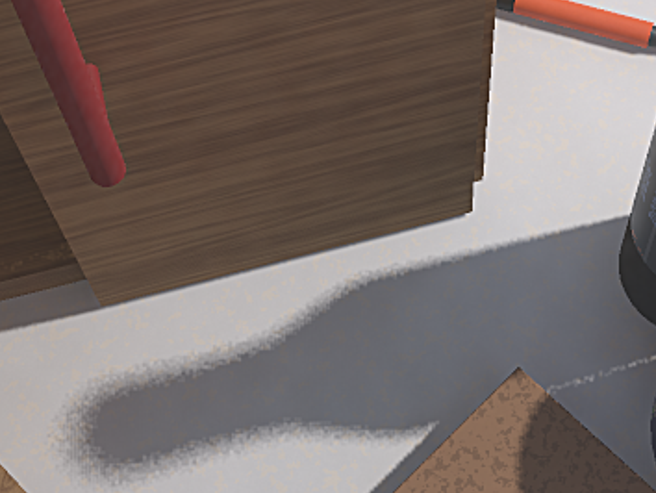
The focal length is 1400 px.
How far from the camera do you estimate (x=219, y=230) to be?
54.1cm

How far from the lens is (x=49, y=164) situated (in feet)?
1.534

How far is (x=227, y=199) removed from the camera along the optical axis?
0.520m

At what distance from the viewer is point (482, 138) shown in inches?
21.95

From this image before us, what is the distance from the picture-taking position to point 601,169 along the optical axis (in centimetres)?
59.0

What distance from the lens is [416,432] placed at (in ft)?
1.796

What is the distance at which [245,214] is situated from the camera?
53.4 cm
